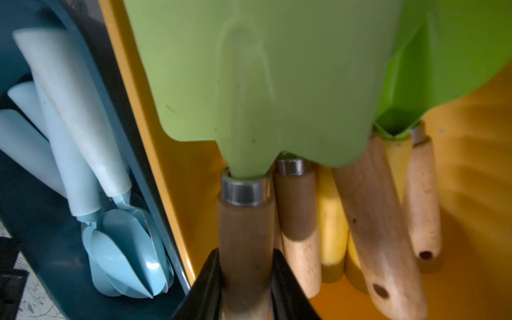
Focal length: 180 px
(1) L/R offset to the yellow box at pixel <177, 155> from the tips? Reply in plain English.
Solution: About 0.038 m to the left.
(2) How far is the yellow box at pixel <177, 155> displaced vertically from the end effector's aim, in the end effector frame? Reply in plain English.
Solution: Looks like 0.047 m up.
